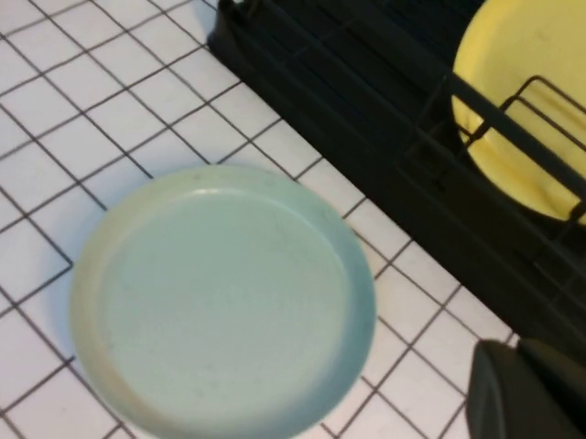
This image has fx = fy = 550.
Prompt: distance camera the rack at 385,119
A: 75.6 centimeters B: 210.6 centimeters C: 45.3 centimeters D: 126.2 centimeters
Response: C

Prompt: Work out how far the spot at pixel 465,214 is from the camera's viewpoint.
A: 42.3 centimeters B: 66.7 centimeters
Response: A

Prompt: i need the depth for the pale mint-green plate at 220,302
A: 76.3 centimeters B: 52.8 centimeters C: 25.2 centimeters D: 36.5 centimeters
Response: D

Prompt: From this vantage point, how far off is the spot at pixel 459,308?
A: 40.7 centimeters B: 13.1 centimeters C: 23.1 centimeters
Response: A

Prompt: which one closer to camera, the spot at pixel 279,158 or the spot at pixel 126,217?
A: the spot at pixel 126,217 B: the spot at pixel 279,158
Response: A

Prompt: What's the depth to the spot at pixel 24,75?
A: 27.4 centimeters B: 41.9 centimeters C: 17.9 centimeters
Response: B

